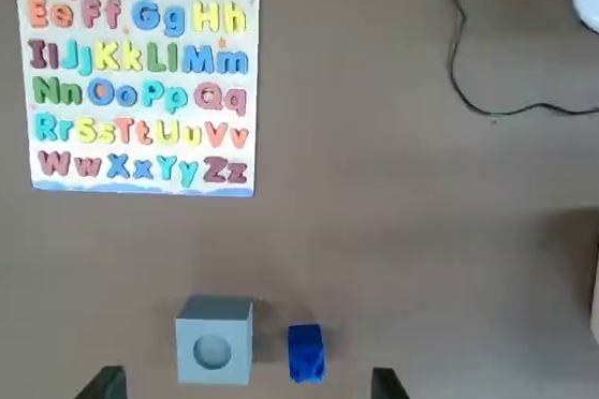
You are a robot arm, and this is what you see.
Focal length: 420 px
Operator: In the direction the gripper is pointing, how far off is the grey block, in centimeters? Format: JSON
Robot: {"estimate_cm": 36.4}
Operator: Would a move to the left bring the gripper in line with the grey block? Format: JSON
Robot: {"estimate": true}
